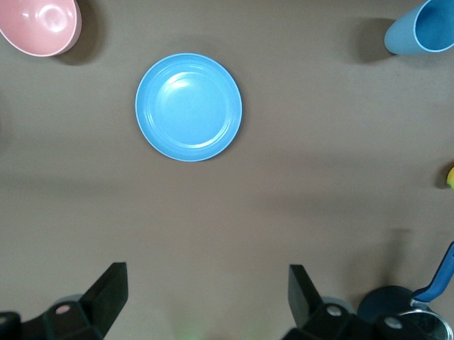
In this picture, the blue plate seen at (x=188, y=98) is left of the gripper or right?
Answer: Left.
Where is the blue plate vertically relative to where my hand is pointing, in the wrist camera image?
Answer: 15.5 centimetres up.
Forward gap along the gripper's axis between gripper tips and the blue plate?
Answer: 38.2 centimetres.
